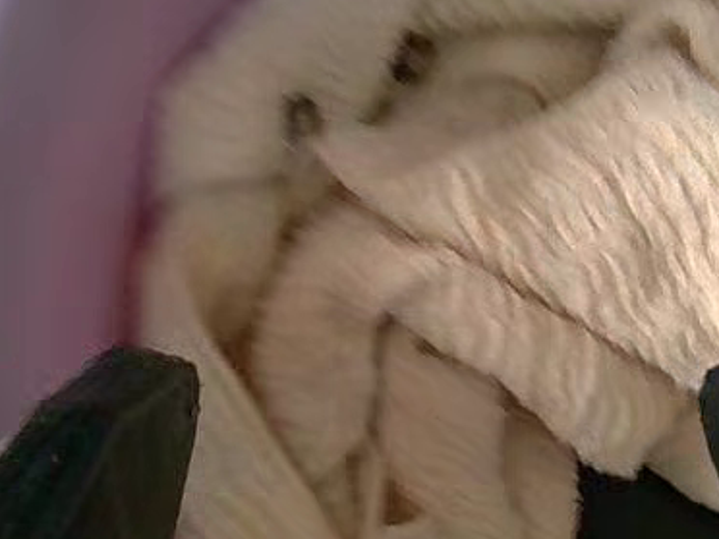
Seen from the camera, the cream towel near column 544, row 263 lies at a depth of 14 cm.
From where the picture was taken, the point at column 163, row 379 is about 9 cm away.
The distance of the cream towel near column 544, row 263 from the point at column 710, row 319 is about 3 cm.
